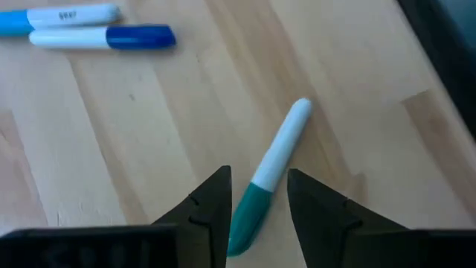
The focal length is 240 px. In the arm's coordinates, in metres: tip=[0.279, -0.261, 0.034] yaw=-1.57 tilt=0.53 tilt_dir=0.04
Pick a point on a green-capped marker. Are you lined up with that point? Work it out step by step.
Green-capped marker: pixel (265, 179)
Spot straight below the gripper: (260, 178)
Gap right in the picture ≈ 0.003 m
Gap up in the picture ≈ 0.000 m
Picture right, in the arm's axes = (cos(yaw), sin(yaw)) = (cos(-1.57), sin(-1.57)) = (0.001, -1.000)
Picture up, in the arm's axes = (-sin(yaw), cos(yaw)) = (1.000, 0.001)
Move = gap right * picture right + gap up * picture up = 0.003 * (0.001, -1.000) + 0.000 * (1.000, 0.001) = (0.000, -0.003) m
Goal = tip + move = (0.279, -0.261) + (0.000, -0.003) = (0.279, -0.264) m
Distance to move = sqrt(0.000^2 + (-0.003)^2) = 0.003 m
Lined up (within 0.02 m)? 0.003 < 0.02, so yes
